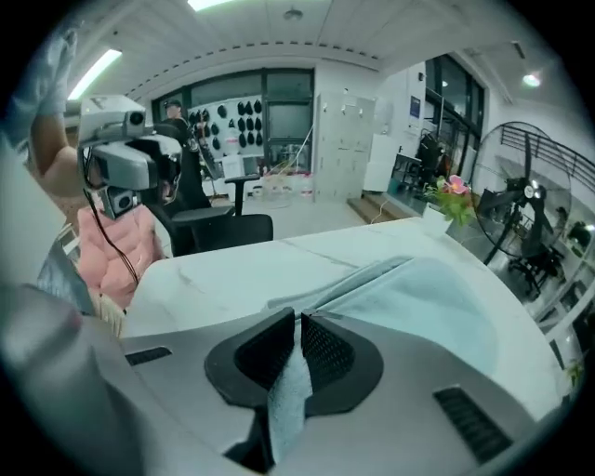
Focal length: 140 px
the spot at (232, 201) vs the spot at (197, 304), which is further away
the spot at (232, 201)
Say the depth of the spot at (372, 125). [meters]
1.75 m
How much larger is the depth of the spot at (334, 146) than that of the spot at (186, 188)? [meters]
1.29 m
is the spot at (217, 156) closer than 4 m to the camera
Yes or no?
yes
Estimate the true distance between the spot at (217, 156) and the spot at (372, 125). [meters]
3.03 m
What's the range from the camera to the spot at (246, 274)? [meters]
0.18 m
